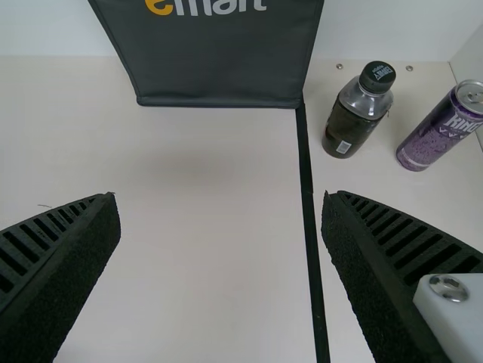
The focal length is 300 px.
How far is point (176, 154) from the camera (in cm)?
49.8
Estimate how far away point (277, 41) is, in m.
0.42
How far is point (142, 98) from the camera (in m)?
0.53
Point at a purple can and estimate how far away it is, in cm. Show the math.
Location: (440, 132)
Edges: (430, 112), (460, 142)
Size in the image = √((460 - 430)² + (142 - 112)²) = 42 px
Real size ≈ 5.7 cm
Distance from the camera = focal length × real size / size in the image = 300 × 5.7 / 42 = 40.7 cm
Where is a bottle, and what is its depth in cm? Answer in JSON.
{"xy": [356, 116], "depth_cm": 39.8}
